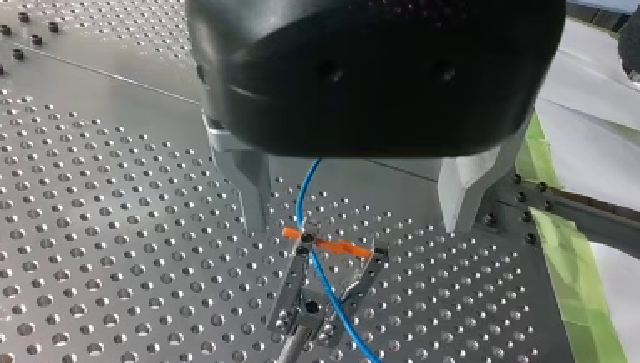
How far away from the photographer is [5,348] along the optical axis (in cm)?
27.7

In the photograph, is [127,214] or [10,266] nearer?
[10,266]

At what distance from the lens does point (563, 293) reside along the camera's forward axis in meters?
0.436

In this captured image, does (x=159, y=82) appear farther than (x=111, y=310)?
Yes

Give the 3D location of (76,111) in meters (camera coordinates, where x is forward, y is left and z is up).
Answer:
(0.432, 0.206, 0.059)

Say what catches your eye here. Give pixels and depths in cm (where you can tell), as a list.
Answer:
- clip (291,283): 19.2 cm
- blue cable (301,198)

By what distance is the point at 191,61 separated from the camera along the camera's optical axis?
53.8 centimetres

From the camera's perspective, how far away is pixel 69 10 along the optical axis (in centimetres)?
54.2

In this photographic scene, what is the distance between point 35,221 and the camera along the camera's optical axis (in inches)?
13.46

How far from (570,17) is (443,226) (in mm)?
826

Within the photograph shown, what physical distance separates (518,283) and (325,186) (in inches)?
7.26

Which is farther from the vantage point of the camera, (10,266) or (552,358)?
(552,358)

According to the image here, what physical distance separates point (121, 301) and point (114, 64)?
271 mm

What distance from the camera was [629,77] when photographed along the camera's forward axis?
96.8 cm

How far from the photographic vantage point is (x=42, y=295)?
1.003 ft

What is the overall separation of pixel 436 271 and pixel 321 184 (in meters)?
0.124

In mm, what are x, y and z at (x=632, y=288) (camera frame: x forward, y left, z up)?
(462, -285, -98)

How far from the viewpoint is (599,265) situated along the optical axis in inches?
18.49
